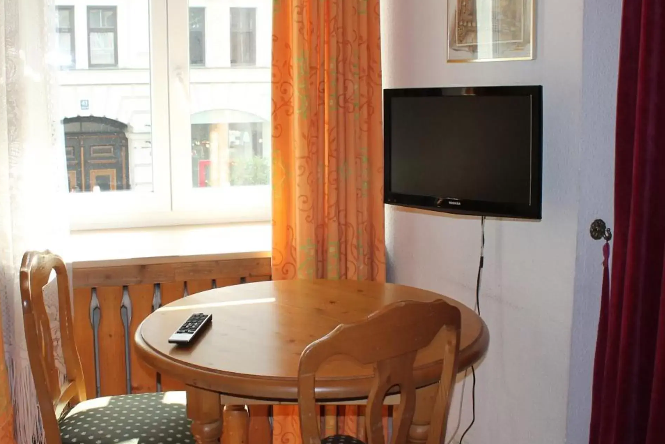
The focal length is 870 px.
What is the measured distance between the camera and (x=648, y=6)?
2.14 meters

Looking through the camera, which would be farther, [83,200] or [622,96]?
[83,200]

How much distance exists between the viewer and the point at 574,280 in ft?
8.02

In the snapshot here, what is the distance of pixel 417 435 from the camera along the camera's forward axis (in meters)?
2.12

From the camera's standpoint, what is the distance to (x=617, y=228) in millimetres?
2279

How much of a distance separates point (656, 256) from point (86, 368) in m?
2.09

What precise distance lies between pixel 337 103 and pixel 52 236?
1145 mm

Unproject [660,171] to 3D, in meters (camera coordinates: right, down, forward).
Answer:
(0.82, -0.13, 2.17)

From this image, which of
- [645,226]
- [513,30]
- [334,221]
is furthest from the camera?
[334,221]

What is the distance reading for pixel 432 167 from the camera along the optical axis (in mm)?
2807

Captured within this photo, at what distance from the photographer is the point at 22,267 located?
235 centimetres

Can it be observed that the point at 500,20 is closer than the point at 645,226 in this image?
No

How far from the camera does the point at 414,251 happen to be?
10.9 feet

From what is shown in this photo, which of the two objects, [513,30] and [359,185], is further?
[359,185]

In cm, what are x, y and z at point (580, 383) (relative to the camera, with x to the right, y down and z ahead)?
(71, 46, 250)

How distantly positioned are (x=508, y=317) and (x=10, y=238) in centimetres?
174

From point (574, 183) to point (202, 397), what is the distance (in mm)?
1173

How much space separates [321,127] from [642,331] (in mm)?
1492

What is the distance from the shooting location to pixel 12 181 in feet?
9.89

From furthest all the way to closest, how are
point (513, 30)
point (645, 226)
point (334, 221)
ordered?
1. point (334, 221)
2. point (513, 30)
3. point (645, 226)

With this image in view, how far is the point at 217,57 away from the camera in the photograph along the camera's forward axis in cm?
368

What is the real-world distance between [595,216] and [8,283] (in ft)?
6.55

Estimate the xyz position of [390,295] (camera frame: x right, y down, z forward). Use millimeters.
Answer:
(176, 225, 2644)
